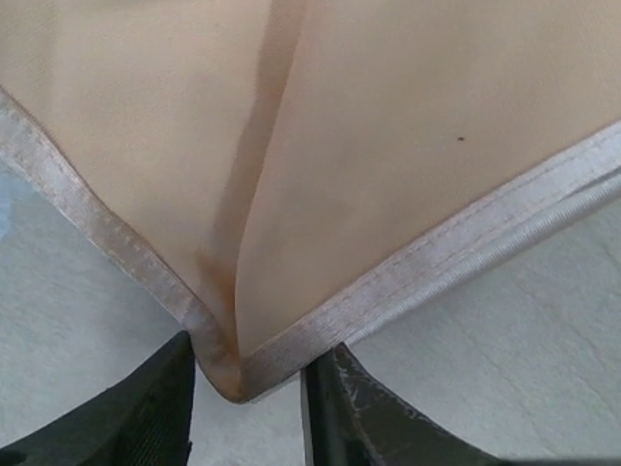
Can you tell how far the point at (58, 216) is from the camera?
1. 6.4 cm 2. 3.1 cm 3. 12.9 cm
3.
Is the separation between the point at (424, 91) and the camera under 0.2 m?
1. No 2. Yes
2.
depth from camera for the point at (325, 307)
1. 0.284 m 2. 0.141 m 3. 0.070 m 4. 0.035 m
2.
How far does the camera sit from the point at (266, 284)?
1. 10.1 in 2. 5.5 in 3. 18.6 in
2.
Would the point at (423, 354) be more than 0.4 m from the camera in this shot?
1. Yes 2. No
2.
